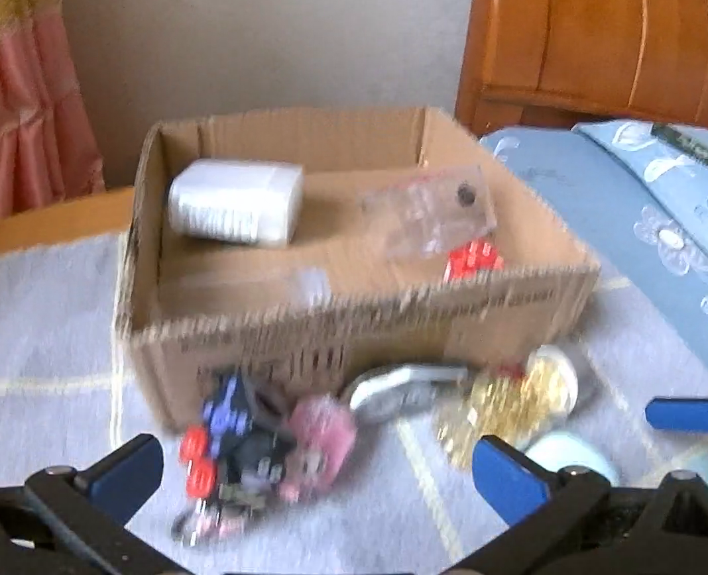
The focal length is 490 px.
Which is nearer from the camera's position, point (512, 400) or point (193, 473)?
point (193, 473)

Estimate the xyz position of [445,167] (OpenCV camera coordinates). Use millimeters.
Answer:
(82, -106, 425)

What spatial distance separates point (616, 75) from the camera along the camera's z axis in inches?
32.69

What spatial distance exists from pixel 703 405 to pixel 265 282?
26.7 centimetres

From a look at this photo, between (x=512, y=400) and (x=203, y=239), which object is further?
(x=203, y=239)

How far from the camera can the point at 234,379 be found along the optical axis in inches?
8.47

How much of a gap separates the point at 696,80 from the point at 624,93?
0.256 meters

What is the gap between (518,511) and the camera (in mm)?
104

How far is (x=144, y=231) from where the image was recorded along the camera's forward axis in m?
0.272

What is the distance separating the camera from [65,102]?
60.6 cm

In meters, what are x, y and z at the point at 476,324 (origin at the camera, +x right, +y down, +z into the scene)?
(0.063, 0.019, 0.250)

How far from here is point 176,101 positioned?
85.9cm

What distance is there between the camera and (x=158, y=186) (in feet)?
1.131

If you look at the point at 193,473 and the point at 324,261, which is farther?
the point at 324,261

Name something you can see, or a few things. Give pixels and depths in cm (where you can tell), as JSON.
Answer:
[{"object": "wooden headboard", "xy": [655, 24], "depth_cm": 78.6}, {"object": "pink charm", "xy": [321, 448], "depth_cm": 21.9}, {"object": "small red toy", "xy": [473, 260], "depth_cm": 27.3}, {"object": "cardboard box", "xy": [364, 316], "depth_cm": 22.0}, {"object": "white block", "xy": [235, 203], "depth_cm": 31.2}, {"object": "clear plastic case", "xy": [430, 216]}]

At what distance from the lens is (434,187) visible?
0.287 m

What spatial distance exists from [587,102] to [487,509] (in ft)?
2.853

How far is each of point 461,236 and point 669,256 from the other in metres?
0.504
